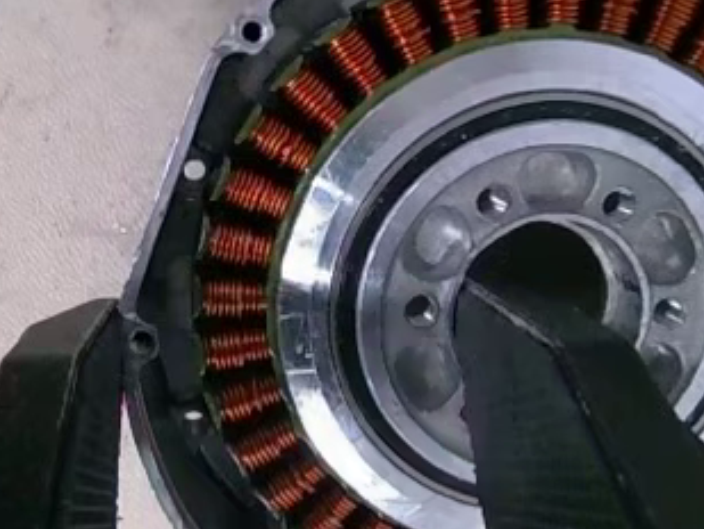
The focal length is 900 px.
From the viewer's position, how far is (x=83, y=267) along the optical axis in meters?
0.132

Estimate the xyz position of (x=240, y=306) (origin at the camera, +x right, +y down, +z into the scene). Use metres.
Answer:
(-0.014, 0.005, 0.111)

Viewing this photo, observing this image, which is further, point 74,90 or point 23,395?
point 74,90

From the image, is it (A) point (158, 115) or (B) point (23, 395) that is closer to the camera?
(B) point (23, 395)

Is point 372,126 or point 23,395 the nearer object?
point 23,395

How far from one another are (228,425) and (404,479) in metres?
0.022

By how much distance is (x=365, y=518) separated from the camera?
11.6 cm

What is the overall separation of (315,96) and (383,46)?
0.035ft

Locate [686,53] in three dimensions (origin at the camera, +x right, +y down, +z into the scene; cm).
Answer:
(4.0, -2.6, 11.4)

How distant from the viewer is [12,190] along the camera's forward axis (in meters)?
0.132

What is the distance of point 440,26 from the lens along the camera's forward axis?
110 mm

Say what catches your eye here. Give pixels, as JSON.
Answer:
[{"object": "motor housing", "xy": [527, 274]}]

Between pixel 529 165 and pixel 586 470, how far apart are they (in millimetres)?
47

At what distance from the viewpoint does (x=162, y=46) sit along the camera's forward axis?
13.5cm

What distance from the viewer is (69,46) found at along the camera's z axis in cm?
13.4

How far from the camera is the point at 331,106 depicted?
0.110 meters

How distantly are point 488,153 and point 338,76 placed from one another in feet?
0.065

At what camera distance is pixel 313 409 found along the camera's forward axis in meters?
0.110
